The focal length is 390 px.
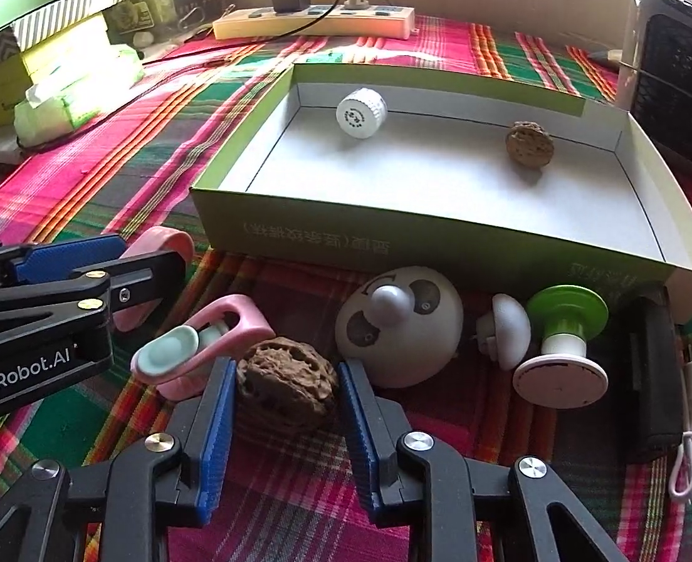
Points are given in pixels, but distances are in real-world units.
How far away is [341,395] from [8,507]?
0.304 ft

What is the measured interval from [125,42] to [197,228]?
20.73 inches

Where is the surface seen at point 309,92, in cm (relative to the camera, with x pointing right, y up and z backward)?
(-2.2, 13.0, -24.4)

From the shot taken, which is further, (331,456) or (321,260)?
(321,260)

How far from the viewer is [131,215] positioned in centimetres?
19.3

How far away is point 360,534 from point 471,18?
2.080 ft

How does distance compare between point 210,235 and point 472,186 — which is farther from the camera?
point 472,186

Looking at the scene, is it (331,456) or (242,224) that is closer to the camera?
(331,456)

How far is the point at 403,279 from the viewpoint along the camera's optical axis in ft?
0.428

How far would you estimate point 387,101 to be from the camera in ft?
0.782

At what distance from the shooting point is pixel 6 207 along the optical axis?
8.40 inches

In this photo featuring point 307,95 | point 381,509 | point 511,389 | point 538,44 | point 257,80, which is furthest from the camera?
point 538,44

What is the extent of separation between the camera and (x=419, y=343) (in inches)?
4.75

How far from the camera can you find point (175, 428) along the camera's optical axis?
81 millimetres

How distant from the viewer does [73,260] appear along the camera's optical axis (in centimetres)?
14.0

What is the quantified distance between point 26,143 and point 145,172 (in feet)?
0.649

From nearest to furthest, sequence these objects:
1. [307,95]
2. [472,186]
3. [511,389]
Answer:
[511,389] → [472,186] → [307,95]

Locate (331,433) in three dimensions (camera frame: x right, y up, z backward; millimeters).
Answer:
(-3, -50, -120)

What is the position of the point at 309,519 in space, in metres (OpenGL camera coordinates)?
(-0.008, -0.073, -0.102)

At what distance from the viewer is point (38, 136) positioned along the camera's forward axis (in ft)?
0.855

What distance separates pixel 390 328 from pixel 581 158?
7.68 inches

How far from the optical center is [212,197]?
0.143 meters

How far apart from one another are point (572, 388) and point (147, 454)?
12.2cm
